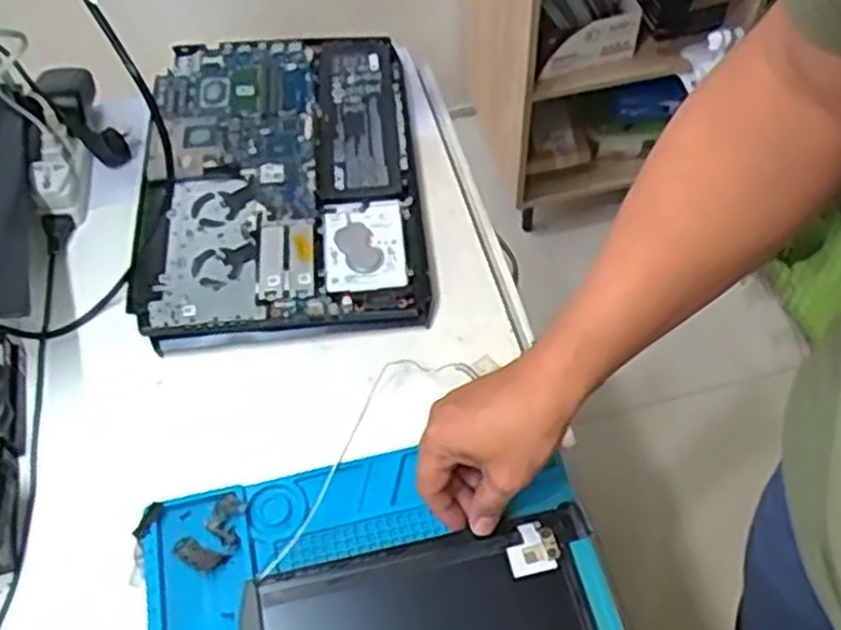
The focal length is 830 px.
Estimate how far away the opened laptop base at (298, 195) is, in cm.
79.7
